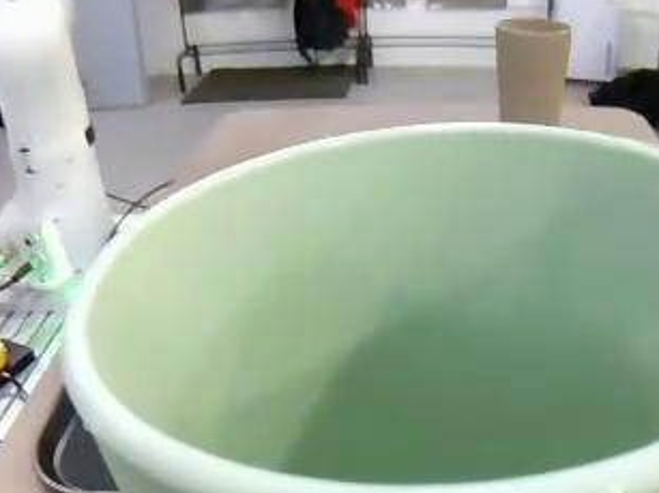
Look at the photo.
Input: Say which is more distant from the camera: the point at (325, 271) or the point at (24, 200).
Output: The point at (24, 200).
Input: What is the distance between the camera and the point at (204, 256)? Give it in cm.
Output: ~10.7 cm.
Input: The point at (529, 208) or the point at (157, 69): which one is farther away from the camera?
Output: The point at (157, 69).
